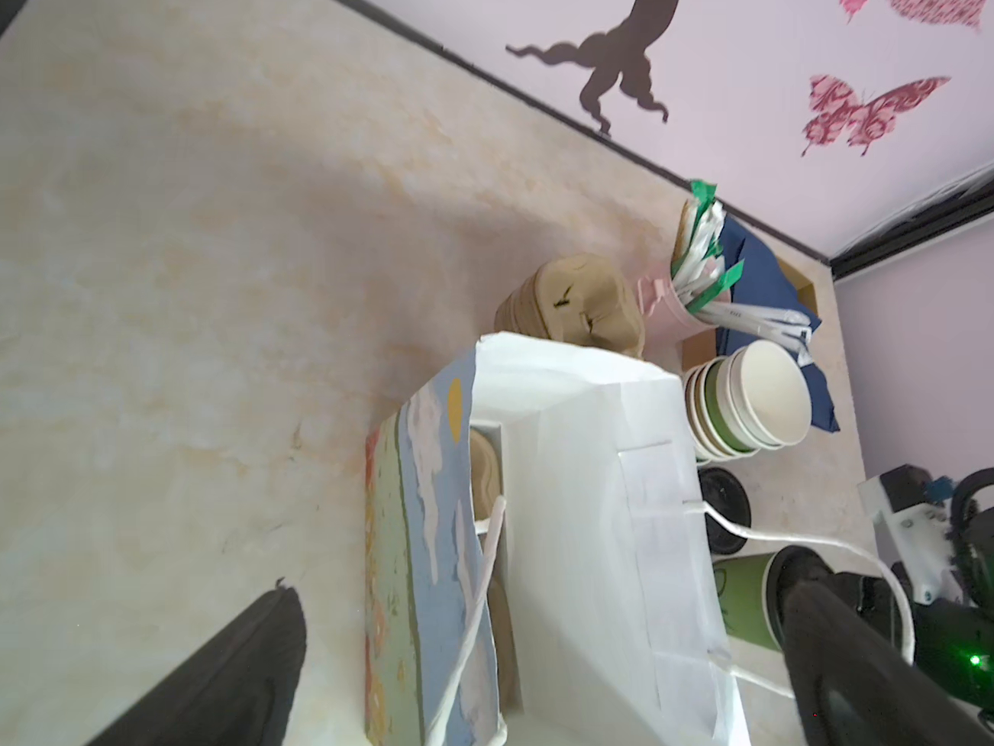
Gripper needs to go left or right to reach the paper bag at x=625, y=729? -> right
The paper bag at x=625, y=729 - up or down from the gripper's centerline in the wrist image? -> down
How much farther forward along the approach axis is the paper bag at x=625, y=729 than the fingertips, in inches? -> 4.3
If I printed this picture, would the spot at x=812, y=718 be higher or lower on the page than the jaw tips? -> lower
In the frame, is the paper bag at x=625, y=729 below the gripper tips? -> yes
